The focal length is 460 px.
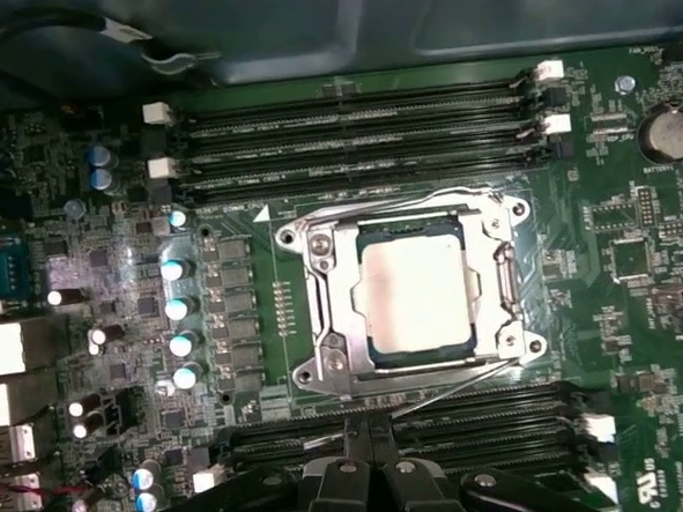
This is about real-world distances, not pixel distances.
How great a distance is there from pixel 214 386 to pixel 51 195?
0.10 metres

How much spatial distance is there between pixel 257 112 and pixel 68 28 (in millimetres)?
68

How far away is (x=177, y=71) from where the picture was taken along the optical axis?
166 mm

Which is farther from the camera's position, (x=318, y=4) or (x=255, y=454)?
(x=255, y=454)

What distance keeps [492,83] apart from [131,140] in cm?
14.6

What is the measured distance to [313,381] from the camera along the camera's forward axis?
0.595 feet

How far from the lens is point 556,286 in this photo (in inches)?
7.39

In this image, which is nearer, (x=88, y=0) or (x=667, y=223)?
(x=88, y=0)

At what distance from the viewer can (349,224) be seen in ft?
0.58

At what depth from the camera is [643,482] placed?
0.618 feet

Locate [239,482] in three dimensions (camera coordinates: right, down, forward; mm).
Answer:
(-23, 52, 104)

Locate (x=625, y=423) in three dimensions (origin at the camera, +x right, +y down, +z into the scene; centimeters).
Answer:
(11.8, 6.9, 18.8)

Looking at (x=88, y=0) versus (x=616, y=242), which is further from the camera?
(x=616, y=242)

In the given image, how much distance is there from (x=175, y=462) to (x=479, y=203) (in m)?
0.16

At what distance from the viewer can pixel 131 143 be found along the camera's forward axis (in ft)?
0.59

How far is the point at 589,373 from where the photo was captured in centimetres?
18.8

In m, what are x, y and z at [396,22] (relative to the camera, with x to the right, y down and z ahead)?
(0.019, -0.079, 0.154)

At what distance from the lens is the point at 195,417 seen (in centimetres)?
18.0

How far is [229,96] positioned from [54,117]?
0.07 m

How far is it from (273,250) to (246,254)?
11mm

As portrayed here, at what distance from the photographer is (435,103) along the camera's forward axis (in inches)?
7.27
